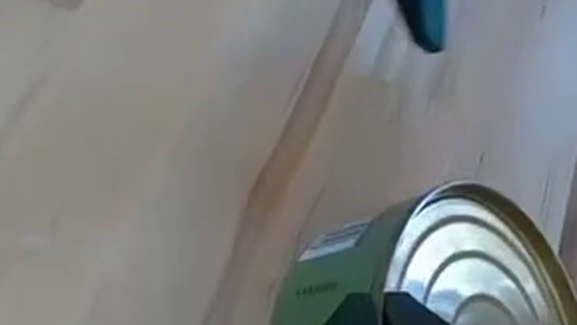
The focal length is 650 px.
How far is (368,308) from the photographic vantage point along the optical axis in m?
0.10

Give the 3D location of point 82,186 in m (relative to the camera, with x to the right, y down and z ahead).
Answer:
(-0.062, 0.008, 0.199)

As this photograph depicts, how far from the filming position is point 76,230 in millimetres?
192

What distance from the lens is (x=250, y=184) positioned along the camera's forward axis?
0.673 feet

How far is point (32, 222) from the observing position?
0.630 feet

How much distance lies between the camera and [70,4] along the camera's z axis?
0.772 feet

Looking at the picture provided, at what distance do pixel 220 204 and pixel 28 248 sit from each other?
2.21 inches

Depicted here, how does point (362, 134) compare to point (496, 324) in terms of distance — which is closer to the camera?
point (496, 324)

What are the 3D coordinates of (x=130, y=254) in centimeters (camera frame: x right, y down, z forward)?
(-4.6, 2.7, 19.0)

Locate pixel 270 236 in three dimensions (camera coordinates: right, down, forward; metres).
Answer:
(-0.005, 0.023, 0.197)

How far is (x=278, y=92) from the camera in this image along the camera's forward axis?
22.5 centimetres

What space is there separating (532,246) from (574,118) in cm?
10.6

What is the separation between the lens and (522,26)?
0.25m

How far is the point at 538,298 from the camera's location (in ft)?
0.46

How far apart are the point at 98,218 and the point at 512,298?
0.12 m

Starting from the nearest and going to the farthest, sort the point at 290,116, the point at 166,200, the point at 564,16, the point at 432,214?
the point at 432,214 → the point at 166,200 → the point at 290,116 → the point at 564,16

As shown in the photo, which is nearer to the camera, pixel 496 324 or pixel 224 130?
pixel 496 324

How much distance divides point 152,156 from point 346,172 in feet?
0.20

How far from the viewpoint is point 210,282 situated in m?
0.19

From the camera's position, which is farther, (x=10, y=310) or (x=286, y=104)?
(x=286, y=104)

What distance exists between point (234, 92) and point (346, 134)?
0.132 ft

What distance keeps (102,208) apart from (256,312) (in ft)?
0.18

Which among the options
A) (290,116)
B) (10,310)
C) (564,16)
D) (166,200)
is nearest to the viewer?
(10,310)
